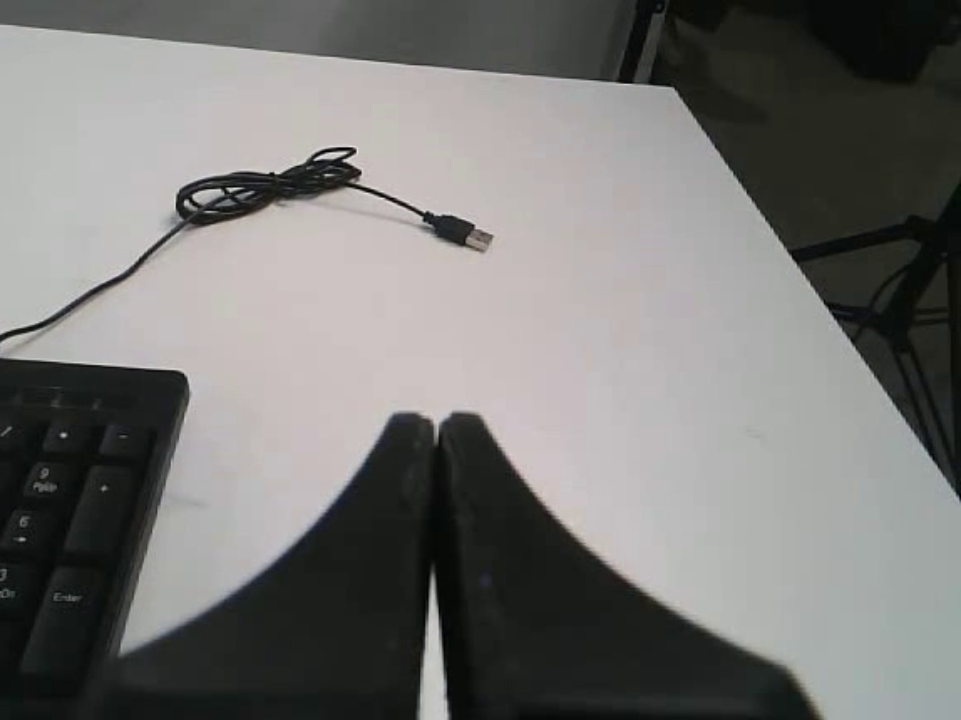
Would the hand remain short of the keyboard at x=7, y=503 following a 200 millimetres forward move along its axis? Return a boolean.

false

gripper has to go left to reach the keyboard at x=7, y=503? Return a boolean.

true

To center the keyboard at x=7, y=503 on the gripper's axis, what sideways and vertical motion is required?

133 millimetres left / 84 millimetres down

